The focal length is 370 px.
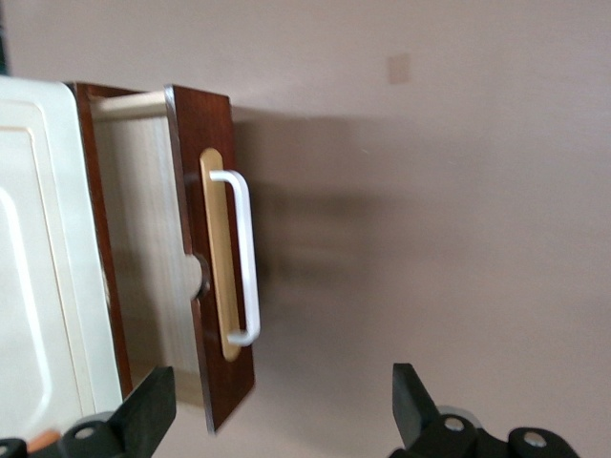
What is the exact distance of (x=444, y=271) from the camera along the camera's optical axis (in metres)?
0.42

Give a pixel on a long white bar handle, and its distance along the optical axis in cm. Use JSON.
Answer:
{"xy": [246, 257], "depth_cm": 34.6}

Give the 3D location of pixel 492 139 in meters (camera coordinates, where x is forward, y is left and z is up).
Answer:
(0.369, -0.184, 0.095)

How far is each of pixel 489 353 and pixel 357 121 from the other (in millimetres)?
306

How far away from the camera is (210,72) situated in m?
0.48

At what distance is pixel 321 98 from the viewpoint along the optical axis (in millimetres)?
429

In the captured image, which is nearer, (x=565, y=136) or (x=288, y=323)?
(x=565, y=136)

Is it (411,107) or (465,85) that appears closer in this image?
(465,85)

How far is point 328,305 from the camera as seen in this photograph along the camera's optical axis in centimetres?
49.4

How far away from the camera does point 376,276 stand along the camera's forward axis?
0.46 m

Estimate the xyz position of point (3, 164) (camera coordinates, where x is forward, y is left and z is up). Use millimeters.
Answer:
(272, 225, 51)

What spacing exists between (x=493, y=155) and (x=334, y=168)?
17.1 cm

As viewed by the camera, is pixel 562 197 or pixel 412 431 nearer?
pixel 412 431

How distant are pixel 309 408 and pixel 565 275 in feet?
1.26

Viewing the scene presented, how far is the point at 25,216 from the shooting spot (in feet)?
0.94

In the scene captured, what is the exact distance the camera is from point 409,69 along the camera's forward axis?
384 mm

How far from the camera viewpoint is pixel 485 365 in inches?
16.88

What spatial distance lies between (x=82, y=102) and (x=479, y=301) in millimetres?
443
